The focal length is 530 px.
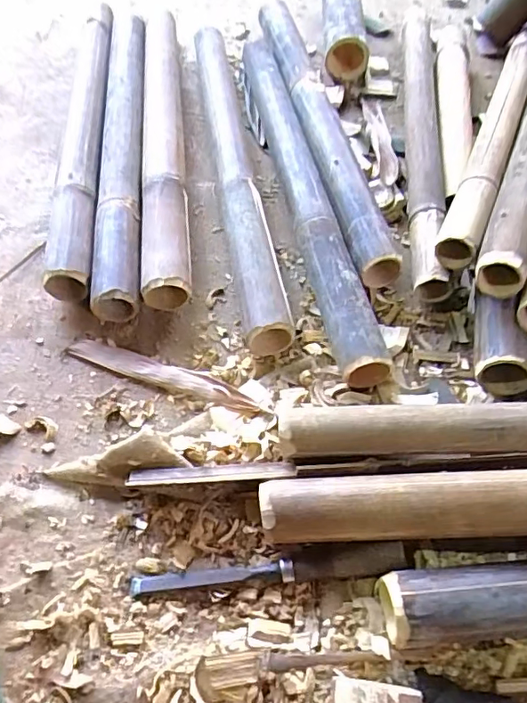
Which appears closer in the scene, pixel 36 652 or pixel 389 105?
pixel 36 652

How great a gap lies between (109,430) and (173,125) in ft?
1.46

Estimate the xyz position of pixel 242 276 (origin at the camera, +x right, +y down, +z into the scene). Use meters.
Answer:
(-0.024, -0.085, 0.602)

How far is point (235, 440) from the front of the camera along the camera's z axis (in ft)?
1.73

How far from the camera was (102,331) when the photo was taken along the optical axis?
61.6 centimetres

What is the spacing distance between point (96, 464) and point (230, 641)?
0.20 metres

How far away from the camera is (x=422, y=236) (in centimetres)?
63.4

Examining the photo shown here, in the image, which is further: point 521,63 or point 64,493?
point 521,63

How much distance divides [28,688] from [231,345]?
0.37 m

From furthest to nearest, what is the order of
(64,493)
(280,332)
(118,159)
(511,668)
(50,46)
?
(50,46)
(118,159)
(280,332)
(64,493)
(511,668)

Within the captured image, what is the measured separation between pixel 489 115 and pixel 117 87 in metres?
0.54

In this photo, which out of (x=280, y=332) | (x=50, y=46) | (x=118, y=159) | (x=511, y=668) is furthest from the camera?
(x=50, y=46)

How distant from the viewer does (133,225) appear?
0.65 m

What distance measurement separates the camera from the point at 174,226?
0.64 m

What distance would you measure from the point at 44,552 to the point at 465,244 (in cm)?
52.3

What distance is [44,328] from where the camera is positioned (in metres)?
0.62

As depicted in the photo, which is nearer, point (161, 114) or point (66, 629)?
point (66, 629)

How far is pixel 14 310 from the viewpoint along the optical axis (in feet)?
2.07

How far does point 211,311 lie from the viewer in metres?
0.64

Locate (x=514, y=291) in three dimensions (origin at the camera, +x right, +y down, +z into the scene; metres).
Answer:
(0.253, -0.060, 0.531)

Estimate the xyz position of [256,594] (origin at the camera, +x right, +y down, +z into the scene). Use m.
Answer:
(-0.006, 0.215, 0.462)

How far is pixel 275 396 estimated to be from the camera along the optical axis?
558 mm

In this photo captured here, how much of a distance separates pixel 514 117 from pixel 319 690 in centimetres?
71.2
